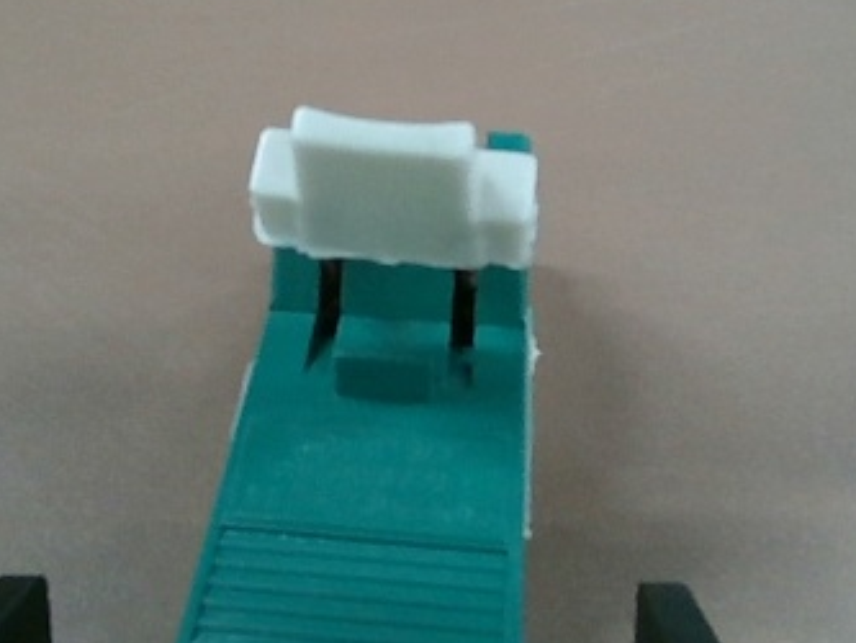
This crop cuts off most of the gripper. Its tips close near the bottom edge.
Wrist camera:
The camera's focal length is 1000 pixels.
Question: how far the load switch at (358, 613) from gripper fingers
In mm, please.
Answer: 41

